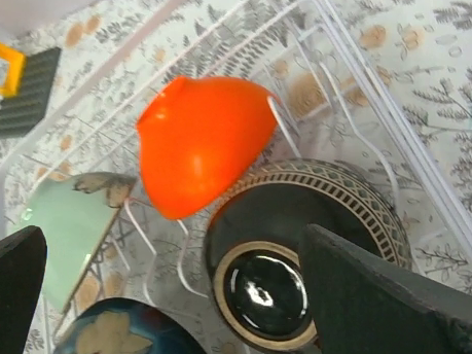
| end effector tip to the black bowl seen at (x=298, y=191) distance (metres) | 0.089 |
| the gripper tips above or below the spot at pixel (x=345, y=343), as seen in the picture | above |
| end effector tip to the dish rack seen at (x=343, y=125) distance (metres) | 0.214 |
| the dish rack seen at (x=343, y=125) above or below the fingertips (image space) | above |
